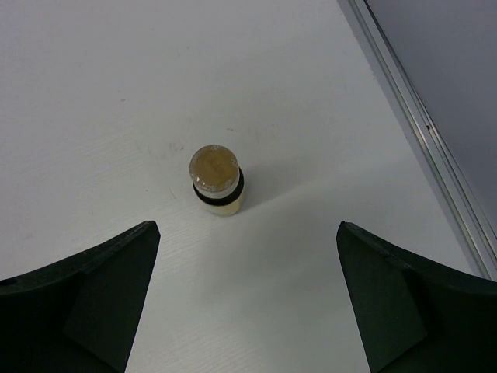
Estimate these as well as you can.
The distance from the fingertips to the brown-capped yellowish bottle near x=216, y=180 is 3.5 centimetres.
